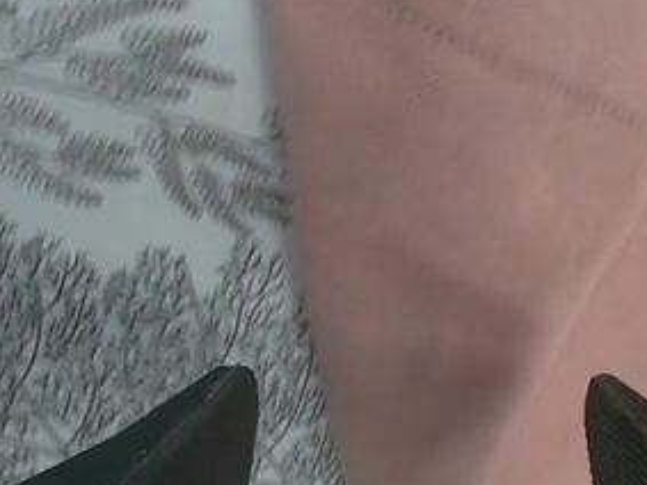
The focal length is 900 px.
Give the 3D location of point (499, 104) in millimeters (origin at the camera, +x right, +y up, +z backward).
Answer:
(31, 24, -158)

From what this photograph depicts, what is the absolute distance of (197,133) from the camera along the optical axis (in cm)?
15.2

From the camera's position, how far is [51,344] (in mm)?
161

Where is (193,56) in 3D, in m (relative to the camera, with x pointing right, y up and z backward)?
(-0.020, 0.030, -0.148)

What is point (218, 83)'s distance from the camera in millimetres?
150

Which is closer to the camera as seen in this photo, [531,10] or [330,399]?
[531,10]

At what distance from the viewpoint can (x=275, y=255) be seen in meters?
0.16

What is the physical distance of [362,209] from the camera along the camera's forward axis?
0.16m

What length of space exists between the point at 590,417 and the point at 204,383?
60 mm

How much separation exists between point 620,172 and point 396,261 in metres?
0.05

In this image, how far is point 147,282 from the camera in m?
0.16

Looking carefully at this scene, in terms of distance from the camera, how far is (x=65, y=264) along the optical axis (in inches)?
6.16

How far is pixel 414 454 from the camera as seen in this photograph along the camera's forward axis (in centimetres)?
17.7

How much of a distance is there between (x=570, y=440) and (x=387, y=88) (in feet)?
0.28

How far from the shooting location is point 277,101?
152mm

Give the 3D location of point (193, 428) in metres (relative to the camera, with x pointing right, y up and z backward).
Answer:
(-0.016, -0.024, -0.115)

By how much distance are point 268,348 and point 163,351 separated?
19 mm

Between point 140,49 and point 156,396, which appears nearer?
point 140,49

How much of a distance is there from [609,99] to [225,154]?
2.75 inches
